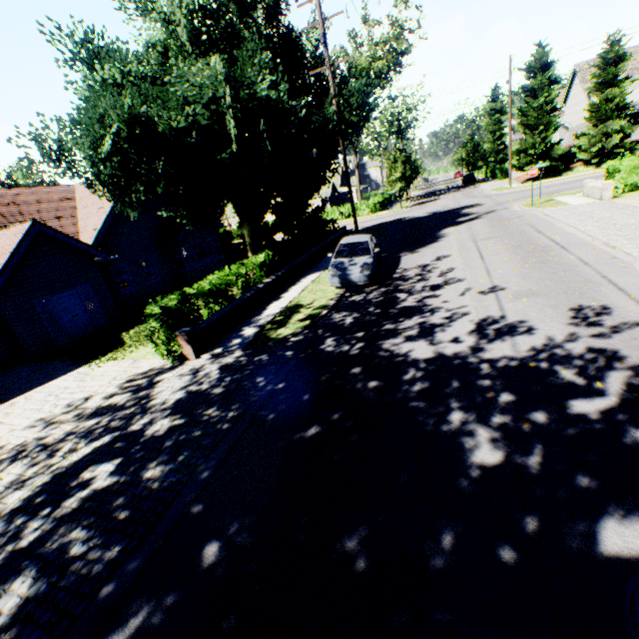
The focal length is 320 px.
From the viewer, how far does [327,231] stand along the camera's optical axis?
2284cm

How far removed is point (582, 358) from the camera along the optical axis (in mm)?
5832

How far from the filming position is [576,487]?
373 cm

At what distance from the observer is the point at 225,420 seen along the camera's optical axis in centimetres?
641

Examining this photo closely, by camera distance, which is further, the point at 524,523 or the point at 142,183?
the point at 142,183

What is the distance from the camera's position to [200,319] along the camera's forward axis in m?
10.6

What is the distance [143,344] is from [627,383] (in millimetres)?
13463

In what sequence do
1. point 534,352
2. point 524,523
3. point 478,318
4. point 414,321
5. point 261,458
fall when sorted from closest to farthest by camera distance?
point 524,523 → point 261,458 → point 534,352 → point 478,318 → point 414,321

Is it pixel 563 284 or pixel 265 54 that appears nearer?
pixel 563 284

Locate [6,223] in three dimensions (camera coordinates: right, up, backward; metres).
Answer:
(-15.45, 4.76, -15.77)

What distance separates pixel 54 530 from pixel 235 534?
294 centimetres

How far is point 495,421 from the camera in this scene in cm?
490

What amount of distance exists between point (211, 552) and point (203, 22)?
19.8 meters

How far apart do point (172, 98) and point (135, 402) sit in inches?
442

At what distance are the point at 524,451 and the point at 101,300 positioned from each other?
60.1ft

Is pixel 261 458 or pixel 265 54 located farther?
pixel 265 54

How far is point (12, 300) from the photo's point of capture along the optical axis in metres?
12.8

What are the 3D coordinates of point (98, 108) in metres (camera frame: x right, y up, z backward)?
(-7.85, 7.50, -11.34)

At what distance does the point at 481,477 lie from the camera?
4098mm

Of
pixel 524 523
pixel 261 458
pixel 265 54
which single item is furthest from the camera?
pixel 265 54

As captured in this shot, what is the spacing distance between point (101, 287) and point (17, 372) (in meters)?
5.34

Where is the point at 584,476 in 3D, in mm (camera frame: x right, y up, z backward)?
(3175, -1883, -3826)

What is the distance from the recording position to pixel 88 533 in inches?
179
